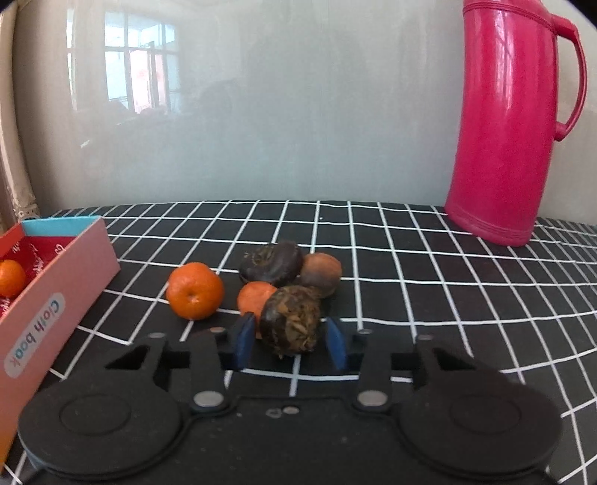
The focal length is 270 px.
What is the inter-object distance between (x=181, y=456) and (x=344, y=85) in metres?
0.368

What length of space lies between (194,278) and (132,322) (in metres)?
0.068

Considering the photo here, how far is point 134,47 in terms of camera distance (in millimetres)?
275

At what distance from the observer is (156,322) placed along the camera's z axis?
0.590 feet

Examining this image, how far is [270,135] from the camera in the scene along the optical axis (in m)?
0.342

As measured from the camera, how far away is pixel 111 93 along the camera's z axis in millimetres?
314

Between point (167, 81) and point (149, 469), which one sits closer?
point (149, 469)

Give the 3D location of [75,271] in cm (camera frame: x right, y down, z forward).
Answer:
(-16.9, 1.4, 16.8)

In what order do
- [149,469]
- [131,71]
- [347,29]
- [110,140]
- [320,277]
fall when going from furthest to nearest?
1. [110,140]
2. [131,71]
3. [347,29]
4. [320,277]
5. [149,469]

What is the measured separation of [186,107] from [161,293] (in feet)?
0.876

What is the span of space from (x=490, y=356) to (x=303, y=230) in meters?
0.211

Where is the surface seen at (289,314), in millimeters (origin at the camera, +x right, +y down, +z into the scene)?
(-1, 28, 124)

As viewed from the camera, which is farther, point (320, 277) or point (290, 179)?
point (290, 179)

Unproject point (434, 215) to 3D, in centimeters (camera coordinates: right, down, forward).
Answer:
(17.7, -4.7, 31.3)

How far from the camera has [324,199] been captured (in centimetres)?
38.0

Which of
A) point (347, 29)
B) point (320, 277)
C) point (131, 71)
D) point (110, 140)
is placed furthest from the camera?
point (110, 140)

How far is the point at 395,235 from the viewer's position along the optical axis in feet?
0.903

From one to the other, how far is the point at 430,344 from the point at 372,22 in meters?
0.361

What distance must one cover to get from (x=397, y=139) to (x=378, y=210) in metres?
0.103

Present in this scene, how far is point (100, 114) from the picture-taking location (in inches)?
13.10

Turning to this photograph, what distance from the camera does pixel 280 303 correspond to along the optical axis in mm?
127

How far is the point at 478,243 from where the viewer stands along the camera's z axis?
25.8 centimetres

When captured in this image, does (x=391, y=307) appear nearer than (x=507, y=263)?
Yes
